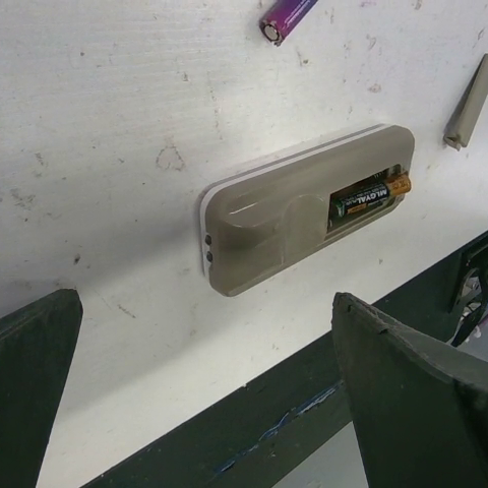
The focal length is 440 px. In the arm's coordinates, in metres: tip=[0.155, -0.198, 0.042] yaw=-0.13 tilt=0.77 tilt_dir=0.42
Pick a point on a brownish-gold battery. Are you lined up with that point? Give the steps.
Brownish-gold battery: pixel (394, 187)
Going straight down, the gripper lands at: (149, 257)
Error right in the image ≈ 0.124 m
Error up in the image ≈ 0.008 m
Image right, in the arm's axes = (cos(yaw), sin(yaw)) = (cos(-0.13), sin(-0.13)) = (0.992, -0.130)
Image up, in the arm's axes = (-sin(yaw), cos(yaw)) = (0.130, 0.992)
Move = error right × image right + error up × image up = 0.124 × (0.992, -0.130) + 0.008 × (0.130, 0.992) = (0.124, -0.008) m
Target = tip + move = (0.155, -0.198) + (0.124, -0.008) = (0.279, -0.206) m
Distance to move = √(0.124² + (-0.008)²) = 0.124 m
Lined up (within 0.02 m)? 0.124 ≥ 0.02, so no
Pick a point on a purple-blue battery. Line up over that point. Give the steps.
Purple-blue battery: pixel (275, 29)
Going straight down, the gripper lands at: (149, 257)
Error right in the image ≈ 0.053 m
Error up in the image ≈ 0.080 m
Image right, in the arm's axes = (cos(yaw), sin(yaw)) = (cos(-0.13), sin(-0.13)) = (0.992, -0.130)
Image up, in the arm's axes = (-sin(yaw), cos(yaw)) = (0.130, 0.992)
Move = error right × image right + error up × image up = 0.053 × (0.992, -0.130) + 0.080 × (0.130, 0.992) = (0.063, 0.072) m
Target = tip + move = (0.155, -0.198) + (0.063, 0.072) = (0.218, -0.126) m
Distance to move = √(0.063² + 0.072²) = 0.096 m
Lined up before moving (within 0.02 m)? 0.096 ≥ 0.02, so no
